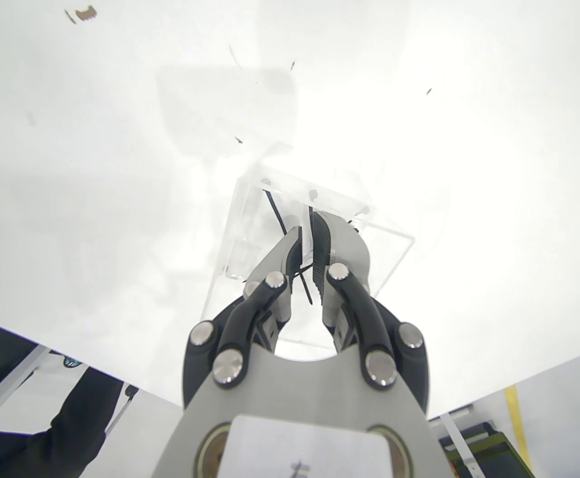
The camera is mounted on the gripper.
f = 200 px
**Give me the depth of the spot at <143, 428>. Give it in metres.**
1.434 m

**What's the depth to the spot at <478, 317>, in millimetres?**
209 mm

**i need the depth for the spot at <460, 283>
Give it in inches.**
7.2 in

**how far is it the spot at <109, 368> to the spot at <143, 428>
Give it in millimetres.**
2071 mm

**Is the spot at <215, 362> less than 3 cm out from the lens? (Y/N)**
N

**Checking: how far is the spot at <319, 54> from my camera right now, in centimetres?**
10.2 cm

